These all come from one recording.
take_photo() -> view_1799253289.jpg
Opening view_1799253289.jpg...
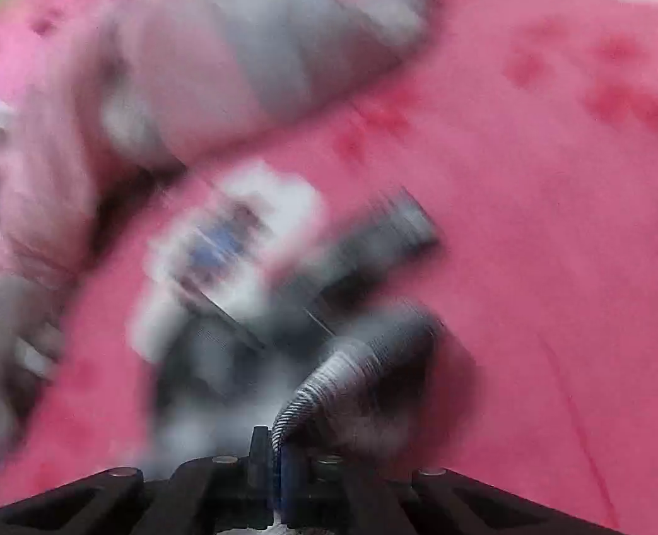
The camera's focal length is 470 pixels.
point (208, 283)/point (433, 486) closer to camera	point (433, 486)
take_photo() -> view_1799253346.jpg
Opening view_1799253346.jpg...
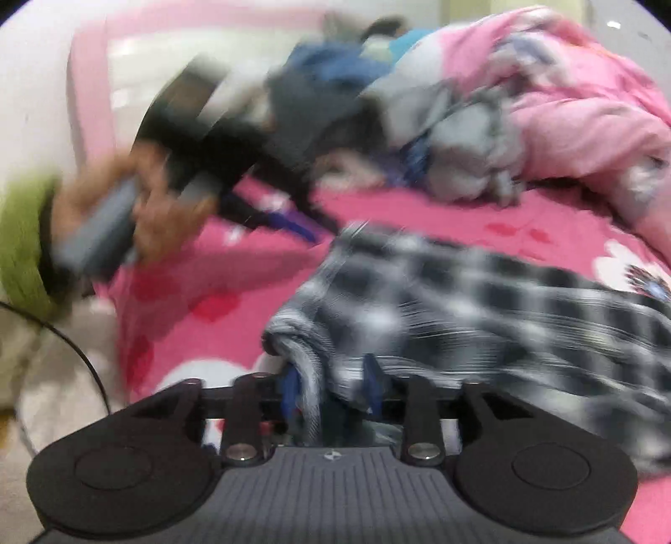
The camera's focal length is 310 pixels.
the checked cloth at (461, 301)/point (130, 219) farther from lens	the checked cloth at (461, 301)
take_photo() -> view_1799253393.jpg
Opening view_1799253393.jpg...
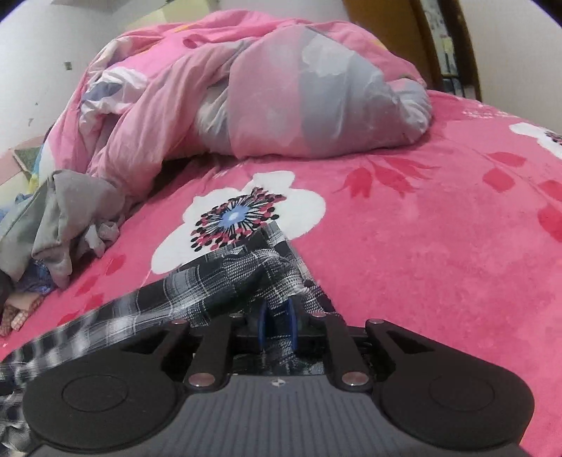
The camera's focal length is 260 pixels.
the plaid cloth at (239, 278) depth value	154 millimetres
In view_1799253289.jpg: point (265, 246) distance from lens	368 millimetres
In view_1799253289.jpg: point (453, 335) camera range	206 millimetres
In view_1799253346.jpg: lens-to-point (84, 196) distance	148 millimetres
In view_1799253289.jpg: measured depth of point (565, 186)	222 millimetres
